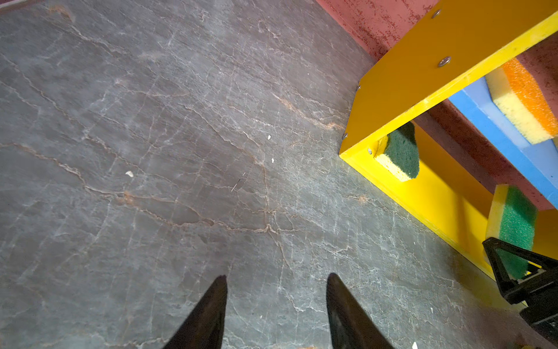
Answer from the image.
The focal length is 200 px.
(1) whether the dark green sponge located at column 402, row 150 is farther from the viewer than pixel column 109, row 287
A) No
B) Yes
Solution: B)
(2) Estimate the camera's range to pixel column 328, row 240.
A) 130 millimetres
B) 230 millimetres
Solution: B)
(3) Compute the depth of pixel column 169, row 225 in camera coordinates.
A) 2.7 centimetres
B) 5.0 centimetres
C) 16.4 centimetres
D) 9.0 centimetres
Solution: C)
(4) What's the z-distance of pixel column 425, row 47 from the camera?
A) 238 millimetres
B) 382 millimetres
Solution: A)
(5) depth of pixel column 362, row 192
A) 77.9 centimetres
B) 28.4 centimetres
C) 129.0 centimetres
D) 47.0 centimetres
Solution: B)
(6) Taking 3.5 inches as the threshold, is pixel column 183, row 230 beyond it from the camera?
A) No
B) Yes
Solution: B)
